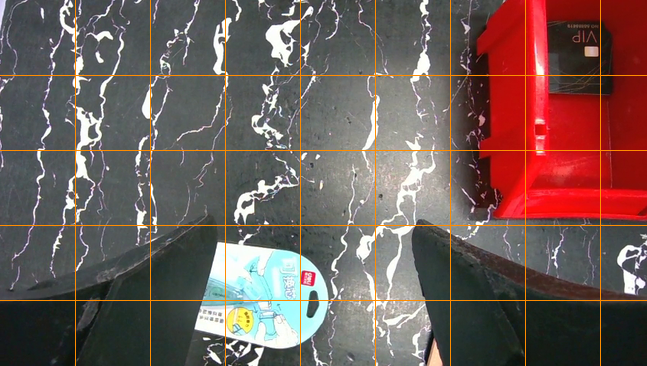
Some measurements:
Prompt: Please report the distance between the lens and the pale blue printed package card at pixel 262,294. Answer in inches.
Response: 10.7 in.

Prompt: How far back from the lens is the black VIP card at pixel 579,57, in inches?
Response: 10.9 in.

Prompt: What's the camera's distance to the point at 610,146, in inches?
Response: 10.9 in.

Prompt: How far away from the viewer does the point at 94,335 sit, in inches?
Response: 2.7 in.

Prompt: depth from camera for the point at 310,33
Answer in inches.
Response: 11.5 in.

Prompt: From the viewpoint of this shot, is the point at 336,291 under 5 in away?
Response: No.

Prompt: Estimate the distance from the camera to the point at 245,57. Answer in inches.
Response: 11.4 in.

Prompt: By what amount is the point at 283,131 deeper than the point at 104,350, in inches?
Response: 8.4 in.

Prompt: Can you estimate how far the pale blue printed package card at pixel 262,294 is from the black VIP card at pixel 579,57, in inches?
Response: 12.9 in.

